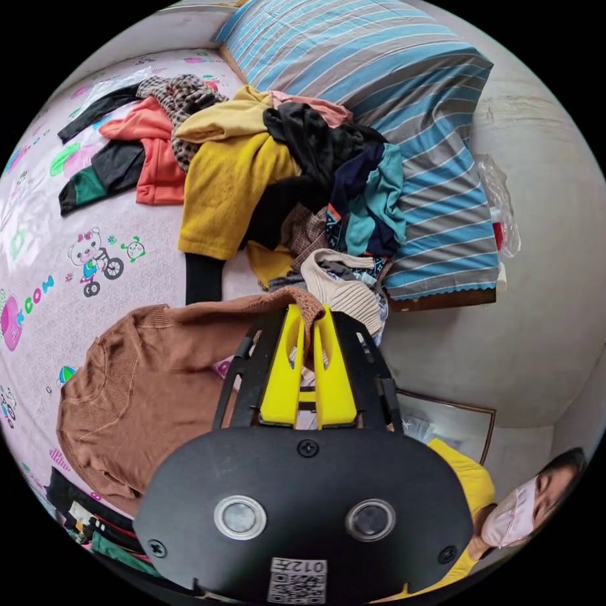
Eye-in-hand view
Along the viewing direction, how far away is point x=381, y=192? Reply in plain English.

Relative to the camera, point x=381, y=192 sits at a depth of 24.3 inches.

Tell me the distance from the viewpoint to point x=327, y=247. Reply in plain English.

The estimated depth of point x=327, y=247 from the camera is 24.4 inches.

Work out how far point x=169, y=437 is from the camera's viewpoint. Reply in plain English.

The estimated depth of point x=169, y=437 from the camera is 11.6 inches.

need distance point x=169, y=437 to point x=399, y=161
Reply in plain English.

Measured in 3D, the distance from point x=169, y=437 to point x=399, y=161 is 44.2 inches.

Point x=341, y=354 is how far from the camera? Reply in plain English.

In this image, the depth of point x=341, y=354 is roughly 3.4 inches.

